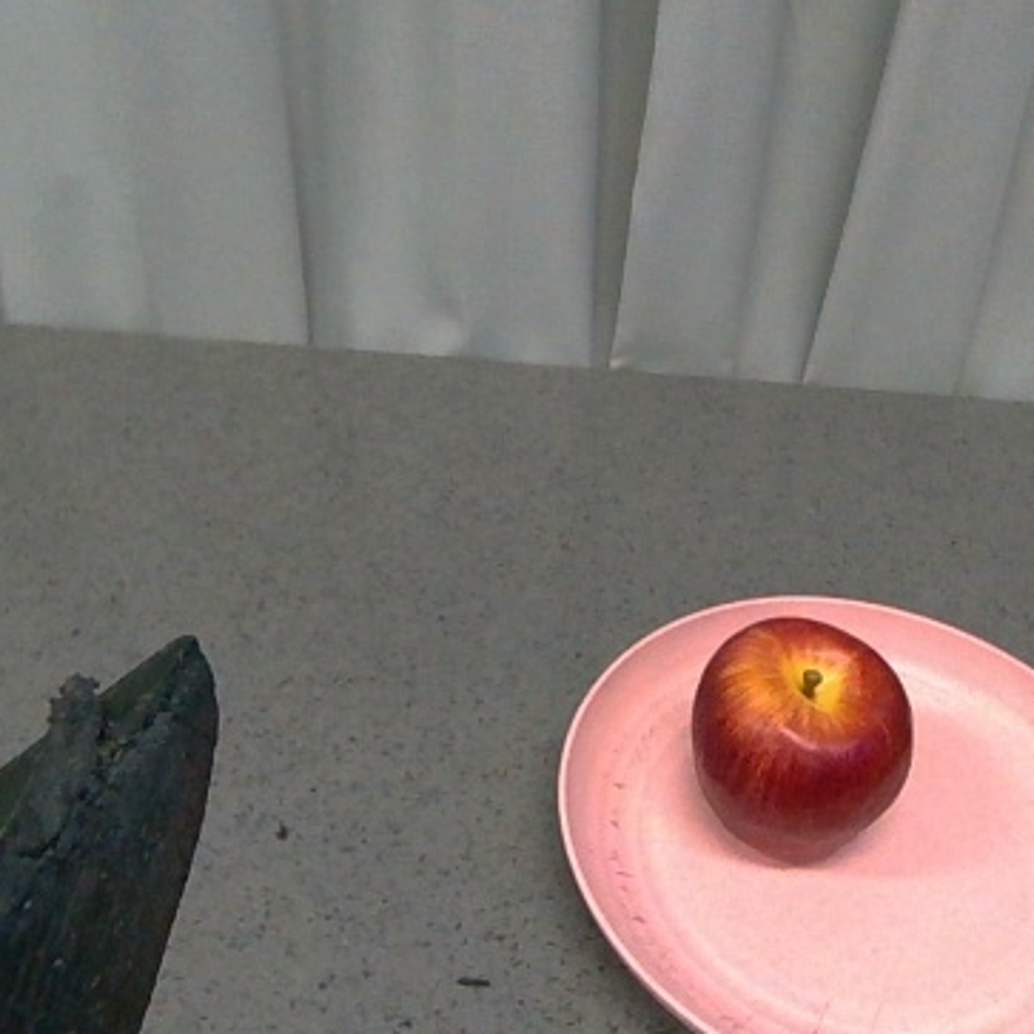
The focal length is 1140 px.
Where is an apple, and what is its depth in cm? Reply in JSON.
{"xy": [799, 719], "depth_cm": 39.0}
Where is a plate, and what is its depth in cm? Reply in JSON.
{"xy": [978, 955], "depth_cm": 39.3}
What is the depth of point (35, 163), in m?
0.695
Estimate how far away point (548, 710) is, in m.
0.487
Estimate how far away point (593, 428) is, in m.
0.678
